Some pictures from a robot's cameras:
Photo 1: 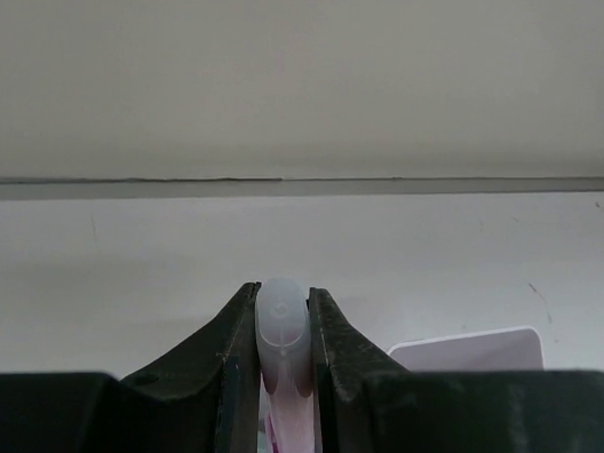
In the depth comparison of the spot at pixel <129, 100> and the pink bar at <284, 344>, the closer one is the pink bar at <284, 344>.
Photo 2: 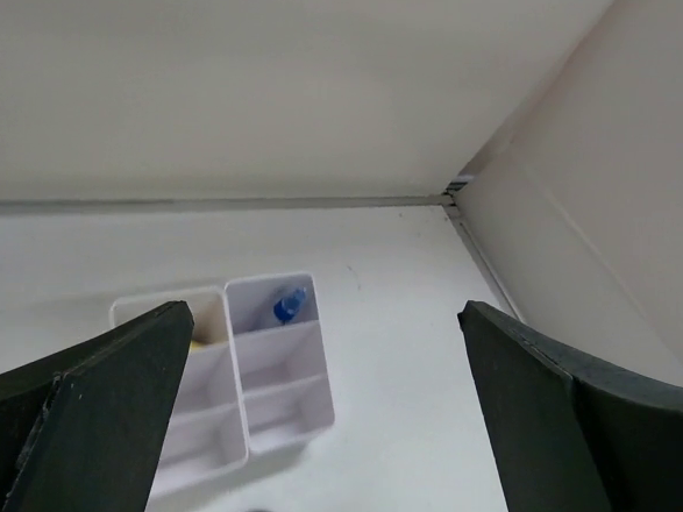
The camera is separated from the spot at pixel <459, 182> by 36.8 inches.
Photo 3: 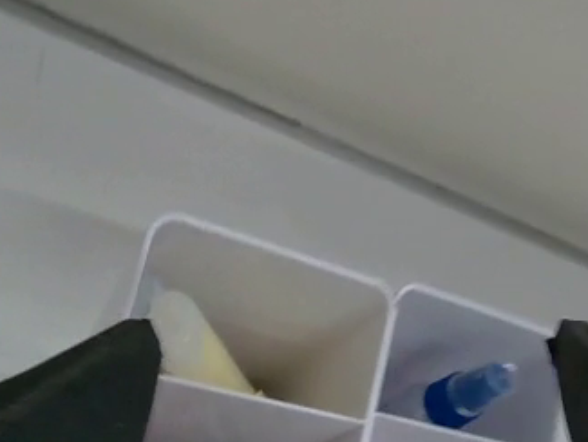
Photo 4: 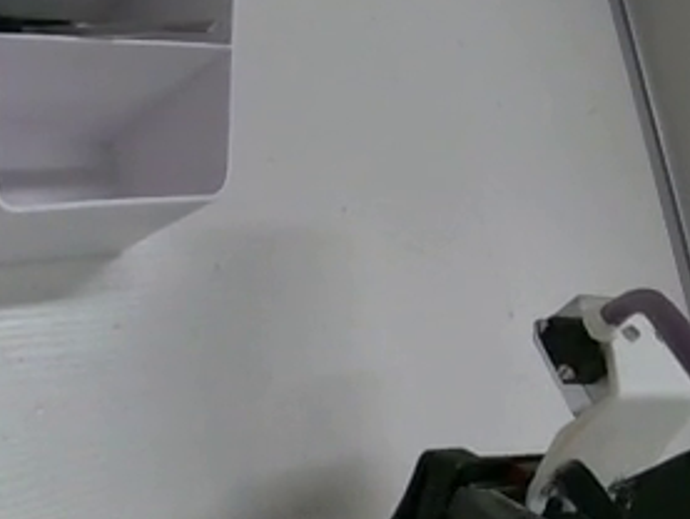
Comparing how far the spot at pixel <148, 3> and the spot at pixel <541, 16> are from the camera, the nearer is the spot at pixel <148, 3>.
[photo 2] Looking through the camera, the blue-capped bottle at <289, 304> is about 18.9 inches away.
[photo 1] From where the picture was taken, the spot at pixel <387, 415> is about 1.2 inches away.
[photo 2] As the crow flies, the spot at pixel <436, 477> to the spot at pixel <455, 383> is 5.5 inches.
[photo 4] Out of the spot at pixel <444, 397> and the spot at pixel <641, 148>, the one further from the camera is the spot at pixel <641, 148>.
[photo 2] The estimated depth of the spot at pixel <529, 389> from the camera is 3.8 inches.
